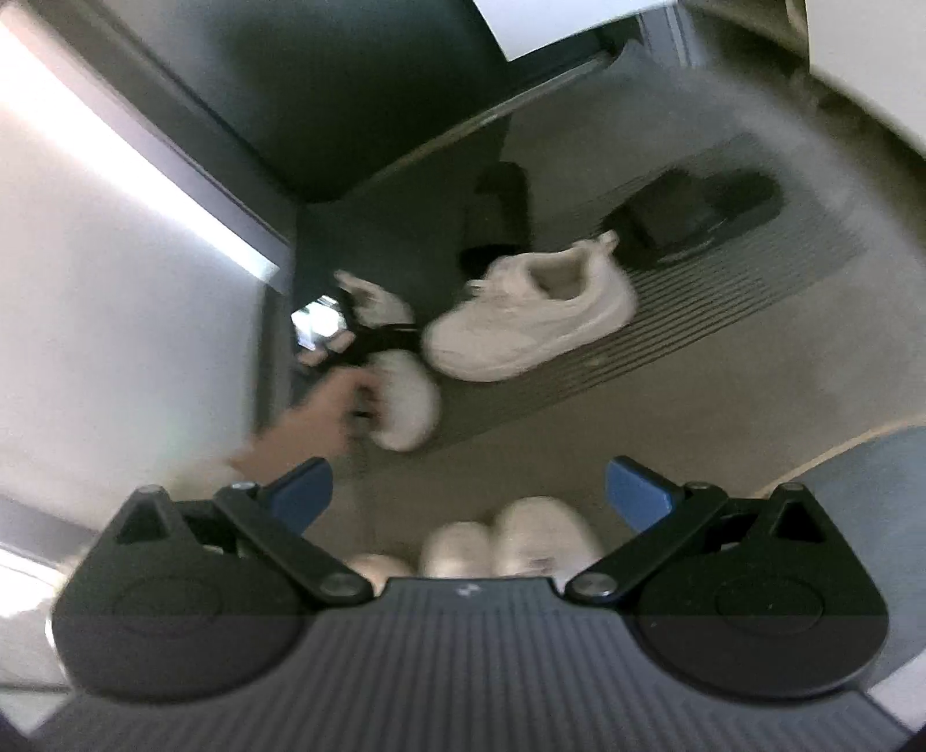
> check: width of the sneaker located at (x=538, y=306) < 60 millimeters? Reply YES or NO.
NO.
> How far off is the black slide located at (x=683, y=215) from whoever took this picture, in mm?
490 millimeters.
